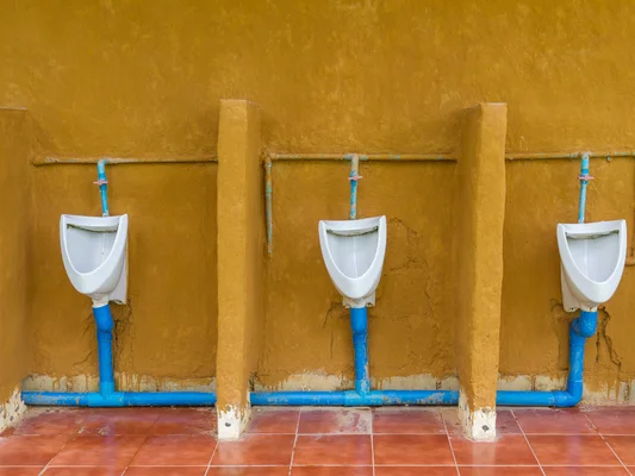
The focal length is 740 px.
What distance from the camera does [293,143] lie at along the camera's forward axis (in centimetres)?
359

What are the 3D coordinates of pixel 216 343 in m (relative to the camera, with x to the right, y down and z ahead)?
(-0.51, 0.53, 3.70)

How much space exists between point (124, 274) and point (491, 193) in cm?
177

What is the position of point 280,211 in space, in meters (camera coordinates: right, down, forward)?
(-0.18, -0.13, 3.63)

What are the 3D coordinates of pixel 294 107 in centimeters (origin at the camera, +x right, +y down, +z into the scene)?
(-11, -63, 357)

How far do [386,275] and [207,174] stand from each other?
101cm

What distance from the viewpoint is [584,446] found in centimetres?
321

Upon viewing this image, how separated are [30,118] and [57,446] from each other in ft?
5.10

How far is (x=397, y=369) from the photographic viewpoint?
146 inches

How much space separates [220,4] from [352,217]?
3.90 feet

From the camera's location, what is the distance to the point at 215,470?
9.90 feet

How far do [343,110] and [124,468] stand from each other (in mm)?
1892

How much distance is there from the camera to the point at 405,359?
12.2 feet

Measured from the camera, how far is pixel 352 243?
3.49 meters

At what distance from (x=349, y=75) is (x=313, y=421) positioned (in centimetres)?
166

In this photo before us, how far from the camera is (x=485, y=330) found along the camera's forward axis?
127 inches

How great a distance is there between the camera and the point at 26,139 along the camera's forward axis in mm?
3577

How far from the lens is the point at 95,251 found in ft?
11.7
